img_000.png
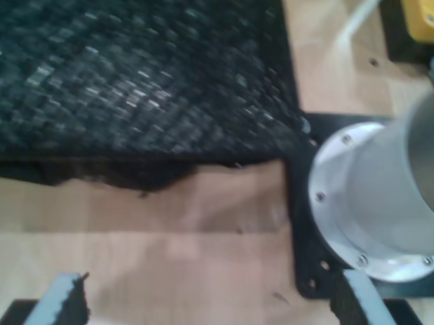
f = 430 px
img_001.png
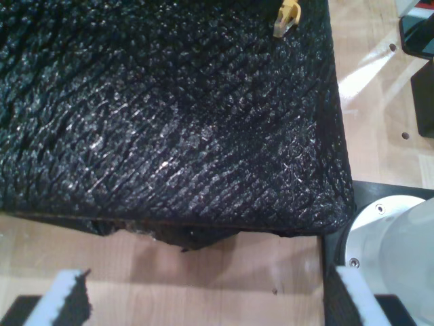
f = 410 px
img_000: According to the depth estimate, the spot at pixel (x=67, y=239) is 12 inches from the camera.
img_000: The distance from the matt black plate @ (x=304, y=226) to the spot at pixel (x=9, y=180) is 9 inches.
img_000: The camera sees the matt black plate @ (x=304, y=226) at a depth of 13 inches.
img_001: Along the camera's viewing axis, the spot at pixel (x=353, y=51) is 16 inches out.
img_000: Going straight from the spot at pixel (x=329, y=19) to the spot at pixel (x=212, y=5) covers 7 inches.
